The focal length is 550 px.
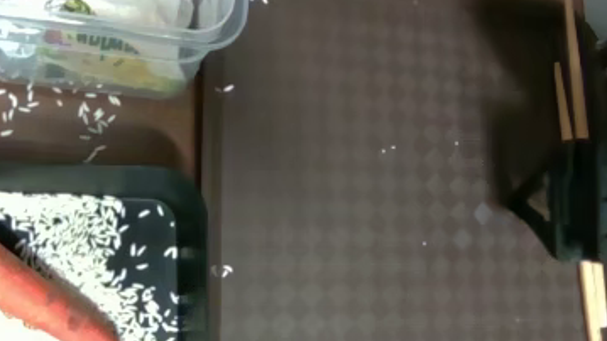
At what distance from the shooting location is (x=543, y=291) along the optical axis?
381mm

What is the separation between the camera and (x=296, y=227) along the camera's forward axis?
329mm

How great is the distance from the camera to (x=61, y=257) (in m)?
0.277

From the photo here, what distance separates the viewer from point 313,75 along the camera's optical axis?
35.7 cm

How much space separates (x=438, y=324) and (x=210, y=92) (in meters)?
0.202

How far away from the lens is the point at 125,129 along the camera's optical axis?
12.16 inches

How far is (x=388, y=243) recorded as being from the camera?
0.348 metres

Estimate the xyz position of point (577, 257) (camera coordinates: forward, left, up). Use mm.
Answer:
(312, -149, -48)

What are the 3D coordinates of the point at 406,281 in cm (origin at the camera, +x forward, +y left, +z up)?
(34.7, -6.3, -7.0)

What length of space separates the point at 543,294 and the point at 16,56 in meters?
0.352

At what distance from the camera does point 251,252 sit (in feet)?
1.037

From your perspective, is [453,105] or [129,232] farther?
[453,105]

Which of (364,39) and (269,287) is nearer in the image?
(269,287)

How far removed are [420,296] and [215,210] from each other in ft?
0.458

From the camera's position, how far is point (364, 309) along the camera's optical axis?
1.090 feet

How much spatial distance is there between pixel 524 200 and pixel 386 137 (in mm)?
101

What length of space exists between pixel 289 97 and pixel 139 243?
0.130 metres

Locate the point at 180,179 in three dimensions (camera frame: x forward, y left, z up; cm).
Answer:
(27.5, 6.3, -0.5)

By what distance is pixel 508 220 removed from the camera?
38.4cm

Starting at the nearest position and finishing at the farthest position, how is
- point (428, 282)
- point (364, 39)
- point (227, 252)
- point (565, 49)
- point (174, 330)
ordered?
point (174, 330) < point (227, 252) < point (428, 282) < point (364, 39) < point (565, 49)

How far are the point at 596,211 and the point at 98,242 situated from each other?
25.9 centimetres

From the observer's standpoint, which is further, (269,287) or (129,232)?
(269,287)

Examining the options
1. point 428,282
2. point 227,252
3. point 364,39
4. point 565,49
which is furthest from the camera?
point 565,49
